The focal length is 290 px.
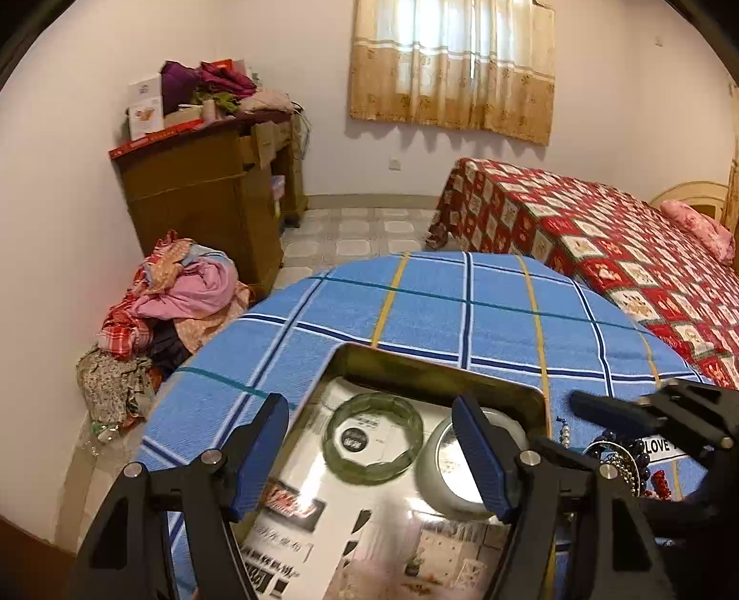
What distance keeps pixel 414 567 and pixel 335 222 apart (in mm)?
1987

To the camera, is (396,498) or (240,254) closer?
(396,498)

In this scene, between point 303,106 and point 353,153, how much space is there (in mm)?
513

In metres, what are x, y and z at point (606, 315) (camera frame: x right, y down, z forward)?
(0.294, 0.012, 0.276)

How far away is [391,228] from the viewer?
1.893 metres

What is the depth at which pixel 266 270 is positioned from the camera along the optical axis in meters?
1.238

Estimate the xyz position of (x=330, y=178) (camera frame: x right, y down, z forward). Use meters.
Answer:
(-0.289, -0.912, 2.049)

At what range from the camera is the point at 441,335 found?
260mm

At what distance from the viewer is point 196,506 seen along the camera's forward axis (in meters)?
0.048

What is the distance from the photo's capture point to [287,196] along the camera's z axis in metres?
1.759

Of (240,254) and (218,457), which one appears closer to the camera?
(218,457)

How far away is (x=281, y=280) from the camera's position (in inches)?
55.15

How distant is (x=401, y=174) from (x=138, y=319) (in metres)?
1.910

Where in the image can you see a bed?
[628, 261]

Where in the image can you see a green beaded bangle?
(372, 439)

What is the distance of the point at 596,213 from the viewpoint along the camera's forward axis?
0.714 metres

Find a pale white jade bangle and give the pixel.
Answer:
(454, 470)

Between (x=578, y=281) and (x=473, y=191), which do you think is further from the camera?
(x=473, y=191)

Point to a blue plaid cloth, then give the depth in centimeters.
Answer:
[461,308], 28.9 centimeters

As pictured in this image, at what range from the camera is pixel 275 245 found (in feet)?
4.372

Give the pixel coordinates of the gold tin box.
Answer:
(442, 375)

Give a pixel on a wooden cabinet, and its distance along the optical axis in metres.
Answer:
(204, 194), 0.909 metres

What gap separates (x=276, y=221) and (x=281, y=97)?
66.7 cm
